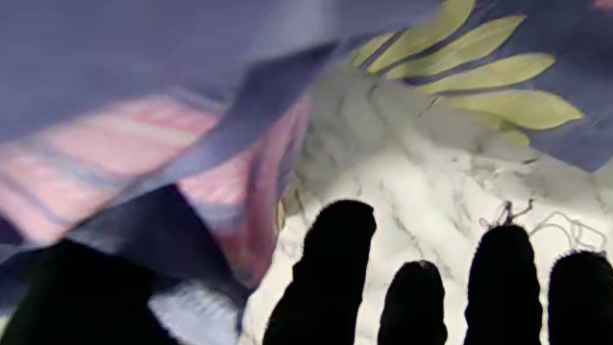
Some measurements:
Q: Could you estimate how far the spot at pixel (542, 61) is from the camera?
A: Around 0.150 metres
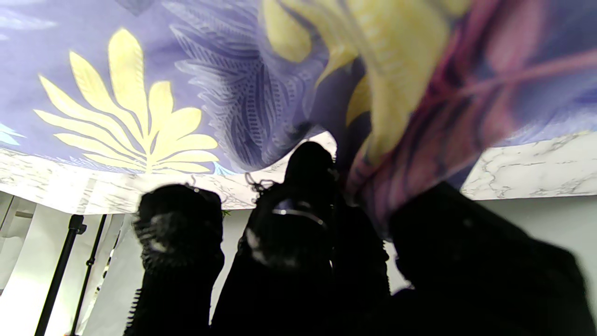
Q: Could you estimate how far the spot at pixel (568, 231) is from the camera?
A: Around 0.432 metres
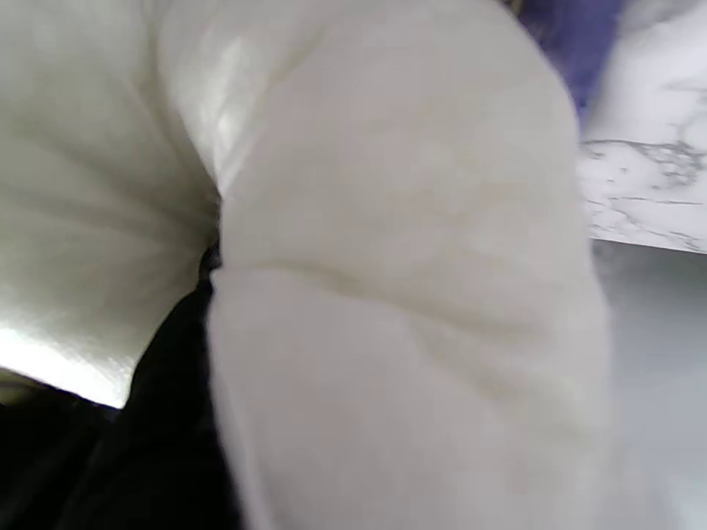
Q: Could you estimate how far the spot at pixel (642, 156) is from the camera?
A: Around 0.232 metres
